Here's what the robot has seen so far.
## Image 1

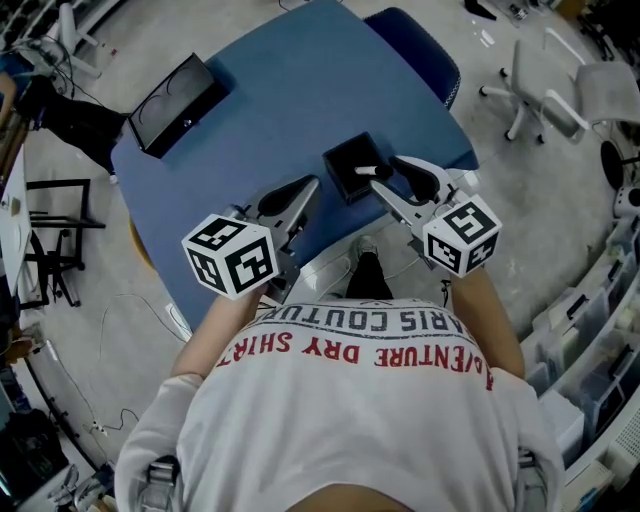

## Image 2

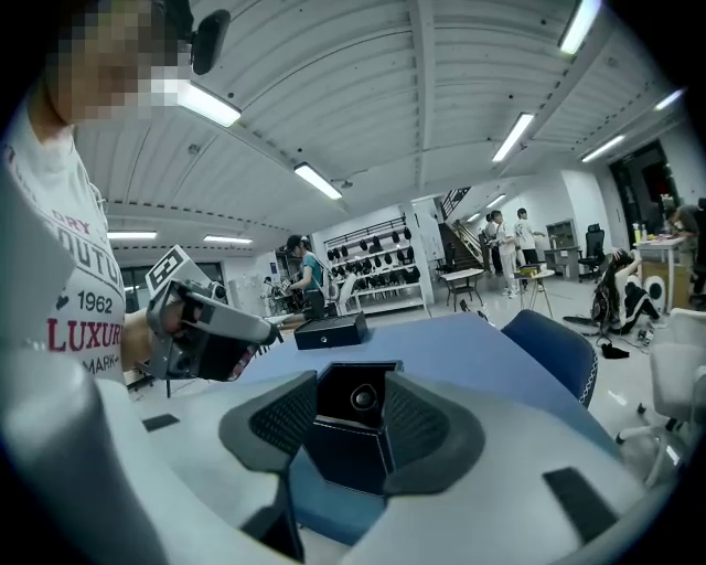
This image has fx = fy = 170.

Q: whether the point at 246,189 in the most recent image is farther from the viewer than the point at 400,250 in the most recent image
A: Nope
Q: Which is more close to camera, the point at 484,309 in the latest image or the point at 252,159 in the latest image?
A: point at 252,159 in the latest image
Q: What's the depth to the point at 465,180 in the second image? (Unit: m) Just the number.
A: 3.02
